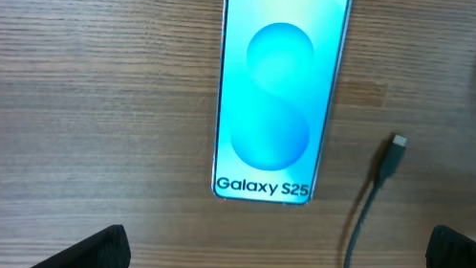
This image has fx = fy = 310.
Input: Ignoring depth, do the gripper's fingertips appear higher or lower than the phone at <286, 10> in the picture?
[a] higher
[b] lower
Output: [b] lower
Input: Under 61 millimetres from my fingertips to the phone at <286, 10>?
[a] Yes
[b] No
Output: [b] No
